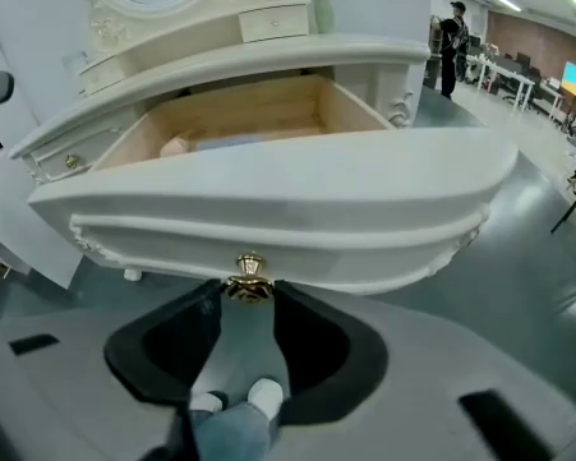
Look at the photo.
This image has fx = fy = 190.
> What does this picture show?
A black gripper is at the knob of an open drawer in an ornate white dresser, with an office-like room in the background.
> distance camera the spot at pixel (314, 130)
Answer in metres. Round it. Leave out the unit.
0.30
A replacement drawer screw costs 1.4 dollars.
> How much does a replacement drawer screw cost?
1.4 dollars
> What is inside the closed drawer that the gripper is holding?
The drawer at the gripper is actually open, not closed.
> Less than 0.08 metres between the lens and the spot at pixel (253, 266)?
No.
> How far does the small gold knob at (247, 279) lie from the point of view of this shot in metres? Round it. Leave out the unit.
0.11
